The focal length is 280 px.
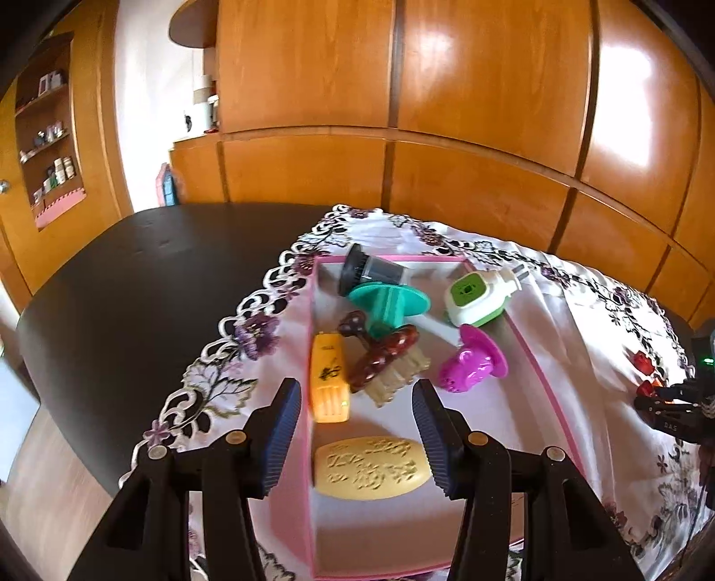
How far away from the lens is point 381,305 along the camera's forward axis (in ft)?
0.794

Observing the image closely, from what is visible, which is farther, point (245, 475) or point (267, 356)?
point (267, 356)

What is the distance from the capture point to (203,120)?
1.747ft

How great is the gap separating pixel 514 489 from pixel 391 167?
532 millimetres

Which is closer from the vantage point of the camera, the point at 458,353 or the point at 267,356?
the point at 458,353

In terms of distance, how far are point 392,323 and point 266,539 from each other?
0.190 metres

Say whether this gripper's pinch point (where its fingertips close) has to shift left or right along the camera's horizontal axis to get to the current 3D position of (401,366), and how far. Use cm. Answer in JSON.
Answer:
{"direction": "right", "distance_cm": 3.0}

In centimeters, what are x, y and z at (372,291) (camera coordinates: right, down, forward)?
(1.6, -2.0, 26.1)

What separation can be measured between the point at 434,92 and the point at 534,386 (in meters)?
0.480

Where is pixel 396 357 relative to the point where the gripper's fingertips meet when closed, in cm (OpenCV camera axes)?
(2.7, -0.5, 4.7)

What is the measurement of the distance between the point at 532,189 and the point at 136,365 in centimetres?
68.4

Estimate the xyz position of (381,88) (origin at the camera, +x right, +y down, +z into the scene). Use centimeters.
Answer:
(4.8, -40.2, 37.2)

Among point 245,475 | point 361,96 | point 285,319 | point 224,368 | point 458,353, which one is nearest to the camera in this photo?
point 245,475

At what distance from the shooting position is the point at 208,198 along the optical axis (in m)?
0.605

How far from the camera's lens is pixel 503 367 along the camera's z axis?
190 millimetres

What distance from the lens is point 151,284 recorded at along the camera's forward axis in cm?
32.8

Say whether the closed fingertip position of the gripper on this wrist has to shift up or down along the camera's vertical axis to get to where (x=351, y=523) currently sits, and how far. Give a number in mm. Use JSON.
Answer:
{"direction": "down", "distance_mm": 97}

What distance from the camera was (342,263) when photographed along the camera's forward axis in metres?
0.314

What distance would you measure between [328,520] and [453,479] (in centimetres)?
12.0

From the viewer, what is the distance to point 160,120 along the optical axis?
0.870 m

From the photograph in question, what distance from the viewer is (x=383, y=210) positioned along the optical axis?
0.539 meters

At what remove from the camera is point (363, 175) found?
498 millimetres

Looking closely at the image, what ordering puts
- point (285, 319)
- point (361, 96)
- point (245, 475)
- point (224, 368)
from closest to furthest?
point (245, 475)
point (224, 368)
point (285, 319)
point (361, 96)

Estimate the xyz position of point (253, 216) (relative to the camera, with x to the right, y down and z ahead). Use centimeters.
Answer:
(-20.1, -18.9, 49.2)

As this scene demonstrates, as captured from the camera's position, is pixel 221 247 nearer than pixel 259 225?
Yes

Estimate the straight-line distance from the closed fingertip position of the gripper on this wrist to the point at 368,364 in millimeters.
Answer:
46

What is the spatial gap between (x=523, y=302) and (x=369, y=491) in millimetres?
305
